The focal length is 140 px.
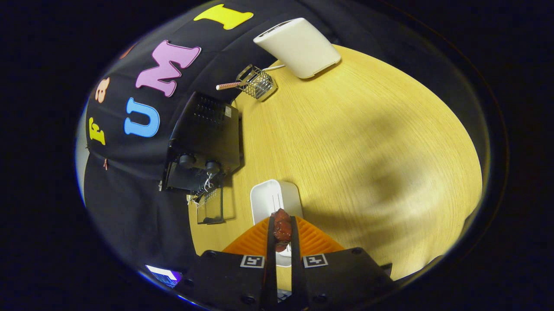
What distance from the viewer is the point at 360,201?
153 millimetres

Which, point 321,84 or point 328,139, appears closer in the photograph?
point 328,139

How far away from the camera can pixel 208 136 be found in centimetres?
30.2

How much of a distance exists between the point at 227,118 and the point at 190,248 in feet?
4.43

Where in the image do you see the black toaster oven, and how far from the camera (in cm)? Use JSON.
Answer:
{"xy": [206, 138], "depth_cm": 29.3}

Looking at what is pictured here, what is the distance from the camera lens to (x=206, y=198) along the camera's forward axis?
1.629 ft

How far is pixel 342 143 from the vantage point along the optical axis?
19.2 centimetres

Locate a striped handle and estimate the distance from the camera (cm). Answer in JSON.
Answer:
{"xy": [228, 86], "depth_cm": 31.1}

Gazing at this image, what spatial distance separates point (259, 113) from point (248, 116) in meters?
0.06

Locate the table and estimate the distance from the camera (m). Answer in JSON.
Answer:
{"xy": [368, 143], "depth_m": 0.164}

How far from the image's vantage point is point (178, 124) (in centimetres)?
25.6

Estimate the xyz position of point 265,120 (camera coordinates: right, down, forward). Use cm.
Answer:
(-3.8, -11.3, 33.1)

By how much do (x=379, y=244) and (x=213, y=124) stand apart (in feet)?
1.42

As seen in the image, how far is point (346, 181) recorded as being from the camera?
17.4 cm

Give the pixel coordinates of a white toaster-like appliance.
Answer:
(298, 46)

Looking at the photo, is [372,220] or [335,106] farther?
[335,106]

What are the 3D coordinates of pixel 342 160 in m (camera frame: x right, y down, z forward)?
(0.086, -0.002, 0.187)

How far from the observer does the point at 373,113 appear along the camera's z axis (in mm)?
163

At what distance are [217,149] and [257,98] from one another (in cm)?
19.7

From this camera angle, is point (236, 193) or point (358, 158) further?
point (236, 193)

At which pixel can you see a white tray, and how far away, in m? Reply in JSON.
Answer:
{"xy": [270, 197], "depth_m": 0.246}

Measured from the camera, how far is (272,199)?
24.3 centimetres
